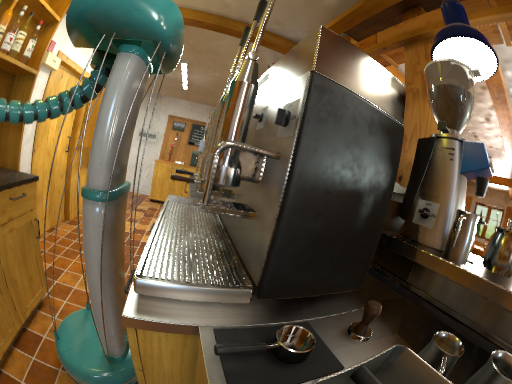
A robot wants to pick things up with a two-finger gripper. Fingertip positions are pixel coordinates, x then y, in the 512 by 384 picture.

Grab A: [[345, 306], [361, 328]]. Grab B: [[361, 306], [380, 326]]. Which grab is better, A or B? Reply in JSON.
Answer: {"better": "B", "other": "misses"}

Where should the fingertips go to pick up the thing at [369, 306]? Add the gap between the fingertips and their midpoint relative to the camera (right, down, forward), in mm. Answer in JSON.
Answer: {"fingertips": [[357, 310], [380, 321]], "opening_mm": 59, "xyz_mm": [231, 255, 332]}

